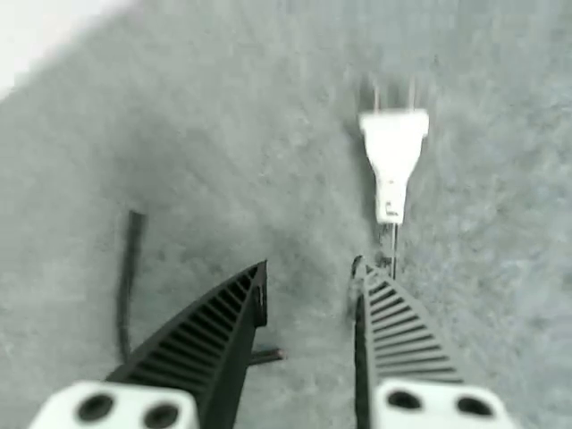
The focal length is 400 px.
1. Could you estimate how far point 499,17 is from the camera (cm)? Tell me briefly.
The distance between the lens and point 499,17 is 13.4 centimeters.
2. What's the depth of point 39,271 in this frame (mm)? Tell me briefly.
Relative to the camera, point 39,271 sits at a depth of 210 millimeters.
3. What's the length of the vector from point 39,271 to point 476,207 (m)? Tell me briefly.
The distance of point 39,271 from point 476,207 is about 0.208 meters.
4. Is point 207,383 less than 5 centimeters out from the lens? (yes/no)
No
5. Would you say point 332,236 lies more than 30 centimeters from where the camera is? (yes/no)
No
